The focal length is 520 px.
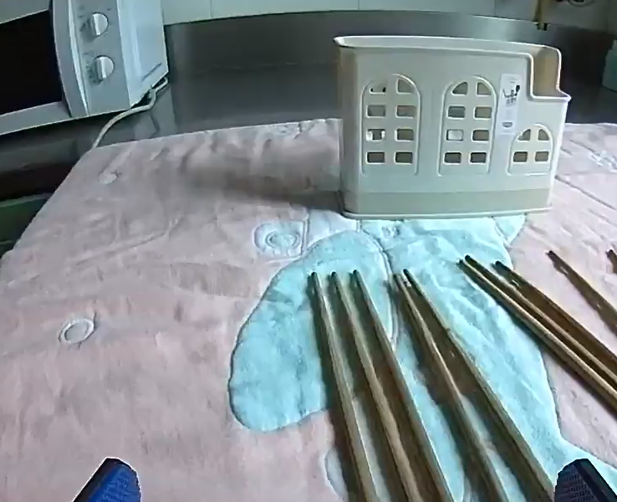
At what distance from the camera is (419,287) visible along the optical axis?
0.332 m

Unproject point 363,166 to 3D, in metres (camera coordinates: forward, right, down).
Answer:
(0.406, 0.043, -0.067)

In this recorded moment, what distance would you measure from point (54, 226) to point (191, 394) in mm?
278

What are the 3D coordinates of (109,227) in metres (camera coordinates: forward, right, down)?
(0.440, -0.178, -0.025)

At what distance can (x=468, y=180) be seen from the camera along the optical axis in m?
0.410

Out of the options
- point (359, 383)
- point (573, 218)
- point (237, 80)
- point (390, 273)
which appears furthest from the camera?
point (237, 80)

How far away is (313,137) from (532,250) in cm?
31.3

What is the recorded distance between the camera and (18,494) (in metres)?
0.208

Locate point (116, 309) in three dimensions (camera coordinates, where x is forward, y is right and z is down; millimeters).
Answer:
(334, -131, 37)

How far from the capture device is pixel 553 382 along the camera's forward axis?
25.9 cm

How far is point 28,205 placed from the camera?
2.274ft

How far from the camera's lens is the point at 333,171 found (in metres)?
0.514

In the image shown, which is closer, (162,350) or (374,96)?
(162,350)

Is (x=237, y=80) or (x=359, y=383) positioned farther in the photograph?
(x=237, y=80)

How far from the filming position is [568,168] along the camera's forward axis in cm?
52.0

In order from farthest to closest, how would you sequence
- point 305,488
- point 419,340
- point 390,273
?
1. point 390,273
2. point 419,340
3. point 305,488

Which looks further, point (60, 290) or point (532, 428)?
point (60, 290)

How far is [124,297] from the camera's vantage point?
345 mm

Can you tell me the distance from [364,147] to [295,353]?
0.183 metres

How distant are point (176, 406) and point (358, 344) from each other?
0.107 meters

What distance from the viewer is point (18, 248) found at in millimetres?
426

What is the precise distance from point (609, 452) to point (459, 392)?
0.087m

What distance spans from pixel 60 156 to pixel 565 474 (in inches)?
29.98
